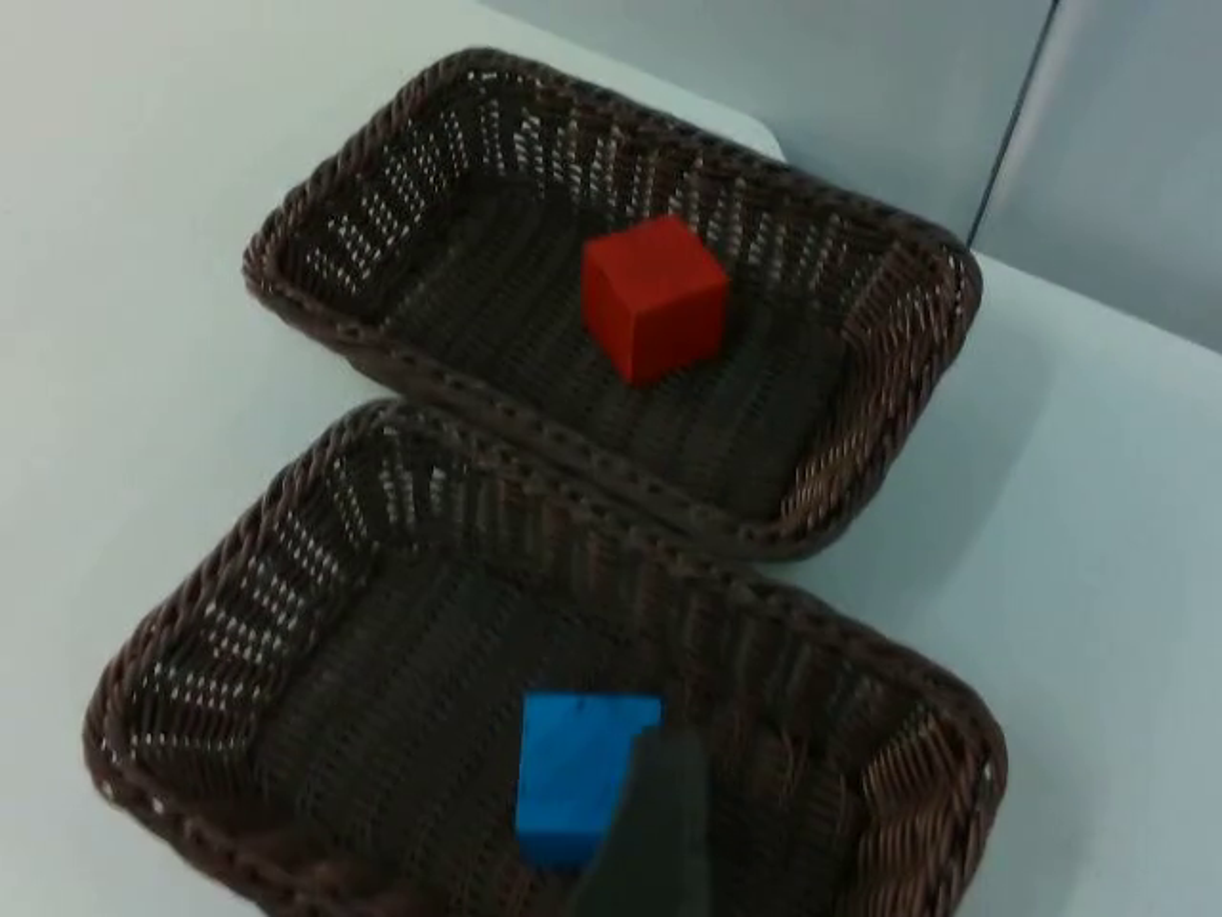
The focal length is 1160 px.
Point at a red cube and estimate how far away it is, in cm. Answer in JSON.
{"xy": [653, 295], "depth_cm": 49.5}
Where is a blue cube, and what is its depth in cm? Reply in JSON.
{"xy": [575, 774], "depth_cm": 39.9}
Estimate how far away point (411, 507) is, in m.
0.496
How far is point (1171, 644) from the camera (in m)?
0.487
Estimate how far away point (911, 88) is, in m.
0.576
